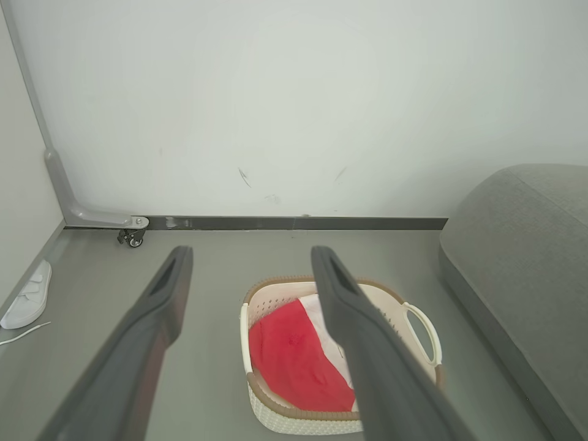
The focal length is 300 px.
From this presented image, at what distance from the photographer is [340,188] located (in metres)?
0.864

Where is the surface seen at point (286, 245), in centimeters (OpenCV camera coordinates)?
(-2.1, 7.0, 86.6)

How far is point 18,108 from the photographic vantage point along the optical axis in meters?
0.498

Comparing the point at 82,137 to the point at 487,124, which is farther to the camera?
the point at 487,124

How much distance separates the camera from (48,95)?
0.561 m

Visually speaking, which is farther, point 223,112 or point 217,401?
point 223,112

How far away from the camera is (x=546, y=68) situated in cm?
74.1

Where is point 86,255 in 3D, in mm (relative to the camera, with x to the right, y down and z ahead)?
(-523, 89, 710)

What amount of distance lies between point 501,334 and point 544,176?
0.304 metres

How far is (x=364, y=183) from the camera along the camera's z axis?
0.869 meters

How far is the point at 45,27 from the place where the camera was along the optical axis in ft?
1.614

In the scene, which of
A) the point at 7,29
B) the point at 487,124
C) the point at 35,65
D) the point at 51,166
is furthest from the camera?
the point at 487,124

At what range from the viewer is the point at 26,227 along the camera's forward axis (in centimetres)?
53.9

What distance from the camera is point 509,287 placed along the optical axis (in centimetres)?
58.6

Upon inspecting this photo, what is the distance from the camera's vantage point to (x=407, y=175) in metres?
0.879

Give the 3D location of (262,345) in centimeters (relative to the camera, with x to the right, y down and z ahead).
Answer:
(-5.5, 21.7, 52.9)

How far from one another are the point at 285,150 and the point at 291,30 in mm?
263

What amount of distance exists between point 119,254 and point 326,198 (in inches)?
22.60

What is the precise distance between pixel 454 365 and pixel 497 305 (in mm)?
151

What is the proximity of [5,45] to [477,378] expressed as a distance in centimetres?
108.8

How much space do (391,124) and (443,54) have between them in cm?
17.5

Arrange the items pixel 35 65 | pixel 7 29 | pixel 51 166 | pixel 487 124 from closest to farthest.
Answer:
pixel 7 29
pixel 35 65
pixel 51 166
pixel 487 124
